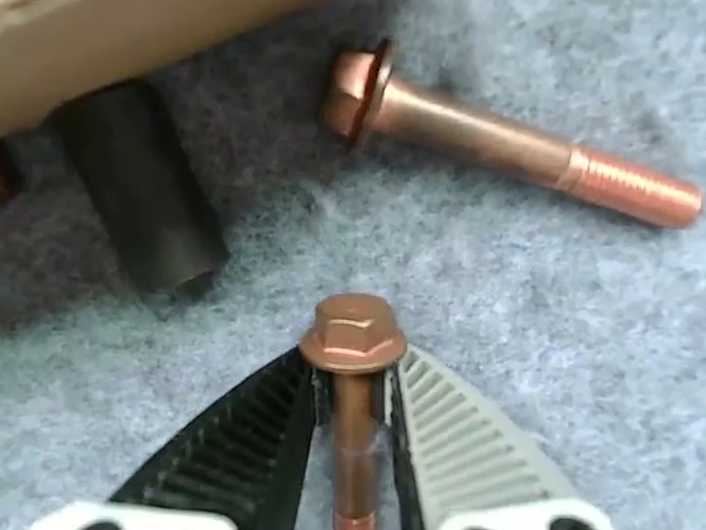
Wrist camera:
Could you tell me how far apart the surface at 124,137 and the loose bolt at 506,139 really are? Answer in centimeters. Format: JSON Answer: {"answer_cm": 6.0}
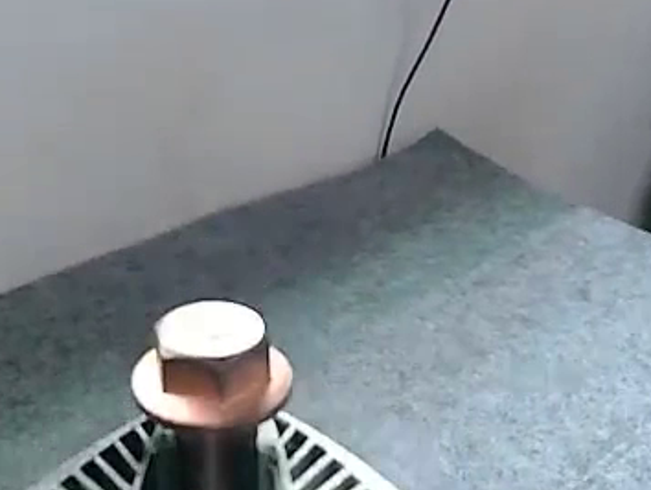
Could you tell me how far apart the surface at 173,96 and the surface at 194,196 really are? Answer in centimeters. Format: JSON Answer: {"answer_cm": 7.7}
